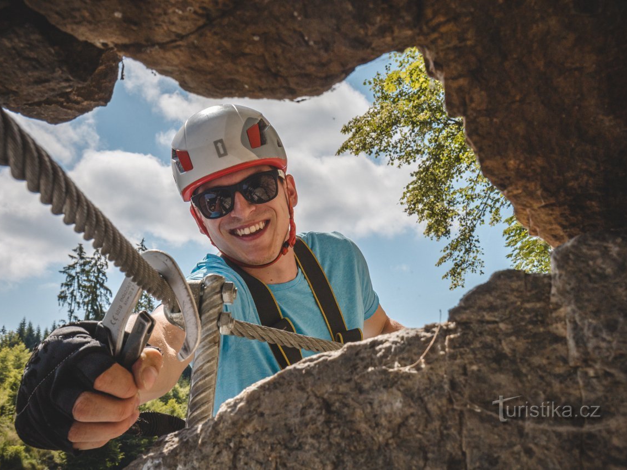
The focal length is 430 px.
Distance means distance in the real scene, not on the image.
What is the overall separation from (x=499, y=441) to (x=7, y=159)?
5.06ft

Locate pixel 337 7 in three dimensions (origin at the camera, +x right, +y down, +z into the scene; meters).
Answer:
(0.07, -0.67, 1.29)

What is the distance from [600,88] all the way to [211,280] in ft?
5.76

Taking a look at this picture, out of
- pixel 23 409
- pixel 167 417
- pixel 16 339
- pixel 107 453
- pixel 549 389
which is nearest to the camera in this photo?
pixel 549 389

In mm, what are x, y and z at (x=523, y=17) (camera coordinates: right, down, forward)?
(641, -665, 1331)

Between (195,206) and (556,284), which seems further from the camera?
(195,206)

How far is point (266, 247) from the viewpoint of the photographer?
374cm

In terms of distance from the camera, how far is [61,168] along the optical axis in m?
1.35

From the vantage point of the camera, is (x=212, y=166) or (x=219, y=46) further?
(x=212, y=166)

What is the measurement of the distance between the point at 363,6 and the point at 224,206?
2.38 m

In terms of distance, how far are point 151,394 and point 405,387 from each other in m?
1.87

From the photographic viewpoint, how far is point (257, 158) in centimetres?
358

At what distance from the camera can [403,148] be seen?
12.7m

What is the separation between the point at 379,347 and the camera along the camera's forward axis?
1.44 metres

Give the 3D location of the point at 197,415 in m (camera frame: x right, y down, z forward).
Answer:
(-0.52, 0.81, 1.95)

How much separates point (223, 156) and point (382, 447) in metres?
2.63

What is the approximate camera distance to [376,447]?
4.24 feet

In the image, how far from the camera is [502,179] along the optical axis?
1.54 metres

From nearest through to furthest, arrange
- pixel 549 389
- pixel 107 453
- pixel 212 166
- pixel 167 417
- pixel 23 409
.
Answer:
pixel 549 389 → pixel 23 409 → pixel 167 417 → pixel 212 166 → pixel 107 453

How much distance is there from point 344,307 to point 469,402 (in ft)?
9.33

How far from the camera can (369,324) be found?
459 centimetres

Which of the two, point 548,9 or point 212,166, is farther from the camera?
point 212,166

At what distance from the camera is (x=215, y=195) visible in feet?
11.2
